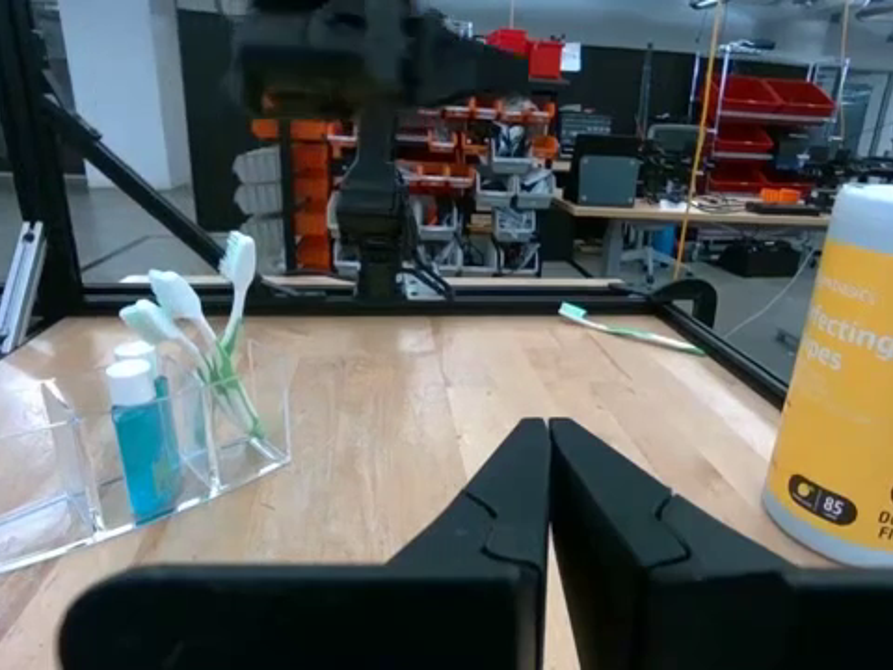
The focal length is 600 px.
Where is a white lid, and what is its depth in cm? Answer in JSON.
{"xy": [131, 373], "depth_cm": 33.1}
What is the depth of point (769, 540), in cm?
37.3
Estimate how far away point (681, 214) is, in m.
2.348
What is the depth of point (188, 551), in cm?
33.5
